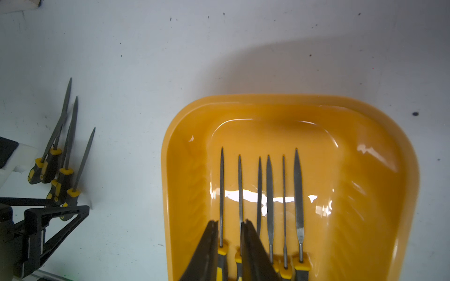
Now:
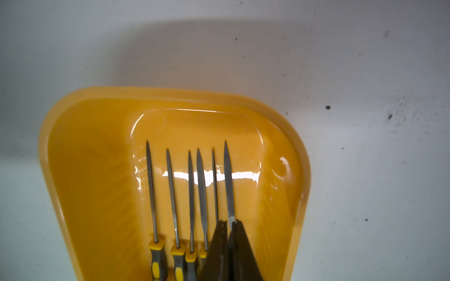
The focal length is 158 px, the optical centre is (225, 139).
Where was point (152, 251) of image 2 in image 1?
[218, 255]
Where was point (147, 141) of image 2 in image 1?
[222, 148]
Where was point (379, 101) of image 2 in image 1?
out of view
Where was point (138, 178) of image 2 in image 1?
[211, 183]
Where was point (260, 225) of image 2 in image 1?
[334, 241]
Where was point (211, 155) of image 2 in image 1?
[281, 162]
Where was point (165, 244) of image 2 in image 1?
[228, 251]
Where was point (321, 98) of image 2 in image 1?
[404, 105]
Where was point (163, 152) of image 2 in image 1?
[235, 157]
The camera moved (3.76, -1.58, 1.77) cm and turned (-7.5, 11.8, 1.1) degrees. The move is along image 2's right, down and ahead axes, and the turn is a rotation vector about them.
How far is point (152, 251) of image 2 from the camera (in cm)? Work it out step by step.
In image 1: (218, 255)
Lens distortion: small, but non-square pixels can throw off triangulation
Depth by eye ≈ 18.6 cm
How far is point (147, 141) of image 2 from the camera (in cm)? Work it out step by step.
In image 1: (222, 148)
Lens distortion: small
With the camera's turn undone = (222, 148) rotated by (7.5, -11.8, -1.1) degrees = (189, 128)
Disparity in x = 189 - 147 = 42 px
Pixels from centre = 189 - 225 = -36 px
Depth = (focal length × move right - pixels from centre × move ahead) / disparity = (158 × 3.76 - (-36) × 1.77) / 42 = (594.08 - (-63.72)) / 42 = 657.8 / 42 = 15.7 cm
